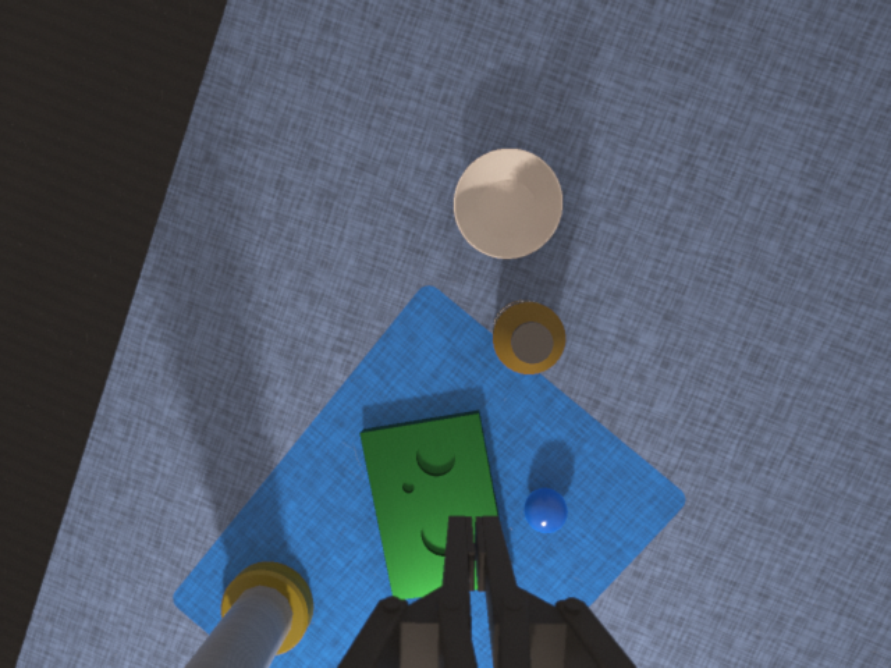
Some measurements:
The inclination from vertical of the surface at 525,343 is 90°.
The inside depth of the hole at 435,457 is 0.6 centimeters.
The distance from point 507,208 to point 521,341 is 15.7 centimeters.
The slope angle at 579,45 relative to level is 0°.
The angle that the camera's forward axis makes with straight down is 7°.
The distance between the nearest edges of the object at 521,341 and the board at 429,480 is 5.8 centimeters.
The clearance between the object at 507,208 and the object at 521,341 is 3.7 centimeters.
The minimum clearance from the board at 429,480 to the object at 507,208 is 14.4 centimeters.
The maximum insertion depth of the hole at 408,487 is 0.5 centimeters.
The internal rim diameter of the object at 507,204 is 9.0 centimeters.
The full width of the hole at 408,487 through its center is 1.1 centimeters.
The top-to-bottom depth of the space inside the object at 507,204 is 3.3 centimeters.
